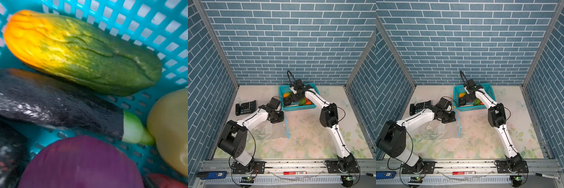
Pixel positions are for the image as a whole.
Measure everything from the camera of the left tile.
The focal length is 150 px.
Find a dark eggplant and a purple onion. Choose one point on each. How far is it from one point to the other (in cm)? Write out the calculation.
Dark eggplant: pixel (46, 103), depth: about 10.9 cm
Purple onion: pixel (80, 174), depth: about 6.4 cm
Gap across the image: about 3.7 cm
Depth gap = 10.9 - 6.4 = 4.5 cm
Distance = sqrt(gap across the image^2 + depth gap^2) = sqrt(3.7^2 + 4.5^2) = 5.8 cm
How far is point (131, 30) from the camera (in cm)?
11.1
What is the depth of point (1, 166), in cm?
9.6
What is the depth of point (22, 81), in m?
0.113
